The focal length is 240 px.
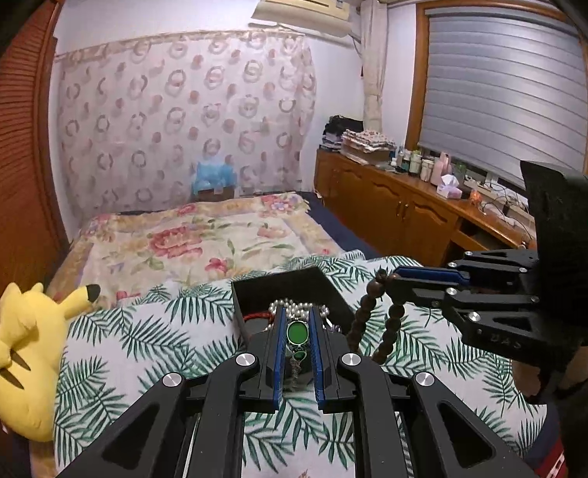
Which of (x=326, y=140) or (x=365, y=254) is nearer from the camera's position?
(x=365, y=254)

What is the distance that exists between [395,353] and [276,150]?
203.8 centimetres

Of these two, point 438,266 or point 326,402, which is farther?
point 438,266

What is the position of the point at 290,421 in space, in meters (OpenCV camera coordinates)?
(-0.004, 0.191, 0.198)

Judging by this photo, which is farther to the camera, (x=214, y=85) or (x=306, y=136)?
(x=306, y=136)

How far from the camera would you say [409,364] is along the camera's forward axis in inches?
10.34

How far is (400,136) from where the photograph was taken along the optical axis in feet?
5.87

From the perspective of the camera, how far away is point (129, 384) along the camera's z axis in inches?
7.76

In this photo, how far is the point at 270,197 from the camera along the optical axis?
1506 mm

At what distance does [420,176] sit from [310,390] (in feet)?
5.83

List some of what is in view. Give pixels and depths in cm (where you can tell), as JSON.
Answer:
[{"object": "bracelet", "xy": [391, 320]}, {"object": "green-stone pendant", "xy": [297, 333], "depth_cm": 11.3}, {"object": "pearl strand", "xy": [291, 305]}, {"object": "palm-leaf cloth", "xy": [150, 339], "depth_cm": 26.3}, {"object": "yellow plush toy", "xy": [26, 358]}, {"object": "black open box", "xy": [321, 281], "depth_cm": 33.8}]

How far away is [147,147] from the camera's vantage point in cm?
157.5

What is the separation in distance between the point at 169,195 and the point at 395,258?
6.331ft

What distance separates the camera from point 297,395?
0.23 metres

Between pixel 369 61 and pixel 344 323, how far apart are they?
228.4 centimetres

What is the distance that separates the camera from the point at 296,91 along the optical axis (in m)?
1.85

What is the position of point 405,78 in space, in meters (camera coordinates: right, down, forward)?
(0.940, -1.405, 1.551)

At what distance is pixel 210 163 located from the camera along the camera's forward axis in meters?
1.90
